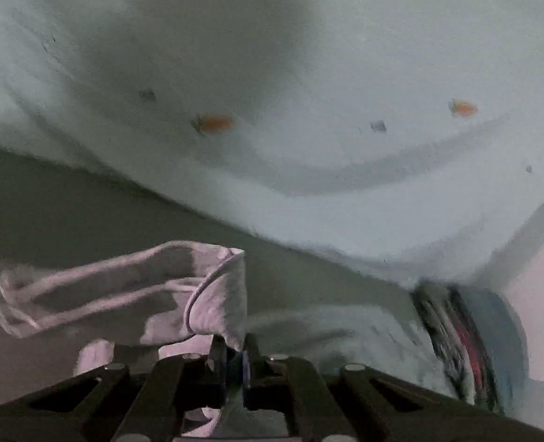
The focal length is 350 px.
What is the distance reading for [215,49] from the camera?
0.498m

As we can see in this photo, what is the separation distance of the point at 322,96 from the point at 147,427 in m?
0.576

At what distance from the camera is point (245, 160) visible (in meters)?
0.602

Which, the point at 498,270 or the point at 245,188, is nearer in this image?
the point at 245,188

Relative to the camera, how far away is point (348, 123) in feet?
1.948

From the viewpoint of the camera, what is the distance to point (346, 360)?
48.7 centimetres

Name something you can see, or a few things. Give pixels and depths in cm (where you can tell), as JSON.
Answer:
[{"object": "pale grey garment", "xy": [143, 293]}, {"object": "white duvet", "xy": [330, 58], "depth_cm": 53.3}]

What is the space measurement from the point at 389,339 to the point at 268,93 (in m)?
0.474

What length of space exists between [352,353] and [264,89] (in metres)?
0.440

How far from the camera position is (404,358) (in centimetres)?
57.3

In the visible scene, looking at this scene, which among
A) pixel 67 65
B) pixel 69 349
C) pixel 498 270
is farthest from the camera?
pixel 498 270

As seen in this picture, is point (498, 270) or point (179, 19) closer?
point (179, 19)

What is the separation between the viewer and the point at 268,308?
0.509 metres

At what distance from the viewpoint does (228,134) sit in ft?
1.880

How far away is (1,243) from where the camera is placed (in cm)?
32.9

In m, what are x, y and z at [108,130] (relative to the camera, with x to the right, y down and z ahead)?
(-0.271, -0.158, 0.529)

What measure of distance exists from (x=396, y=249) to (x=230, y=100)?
1.586ft

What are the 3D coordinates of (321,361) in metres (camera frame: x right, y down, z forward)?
(0.073, 0.196, 0.461)
